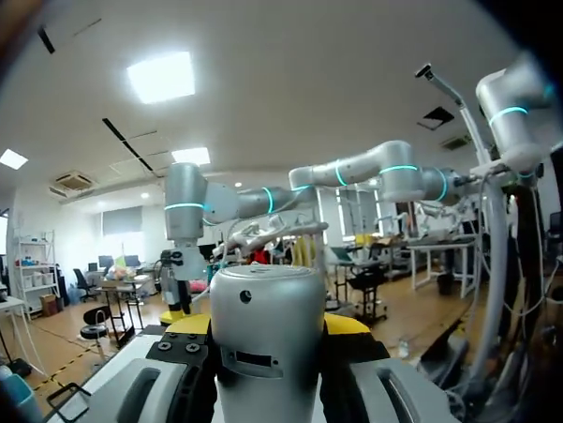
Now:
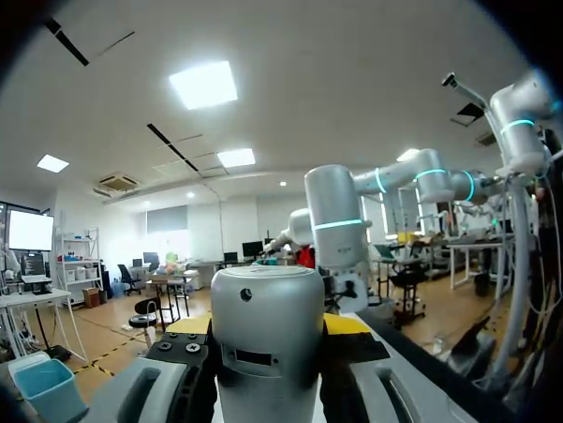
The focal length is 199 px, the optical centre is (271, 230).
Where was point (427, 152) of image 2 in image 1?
[397, 144]
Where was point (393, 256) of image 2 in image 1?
[351, 258]
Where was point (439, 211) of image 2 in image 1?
[399, 213]
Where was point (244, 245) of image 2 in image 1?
[201, 248]
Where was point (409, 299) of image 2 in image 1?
[369, 302]
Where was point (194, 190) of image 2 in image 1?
[148, 191]
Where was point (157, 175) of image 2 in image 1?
[112, 174]
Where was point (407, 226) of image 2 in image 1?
[365, 228]
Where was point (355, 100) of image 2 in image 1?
[317, 100]
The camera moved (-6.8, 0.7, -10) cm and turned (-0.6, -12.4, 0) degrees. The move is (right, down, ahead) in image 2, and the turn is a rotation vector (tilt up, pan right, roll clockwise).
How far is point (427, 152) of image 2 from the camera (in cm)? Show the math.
Match in image 1: (397, 144)
Lens distortion: too large to triangulate
Depth ≈ 47.0 cm
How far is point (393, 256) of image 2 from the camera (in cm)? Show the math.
Match in image 1: (351, 258)
Lens distortion: too large to triangulate
Depth ≈ 205.1 cm
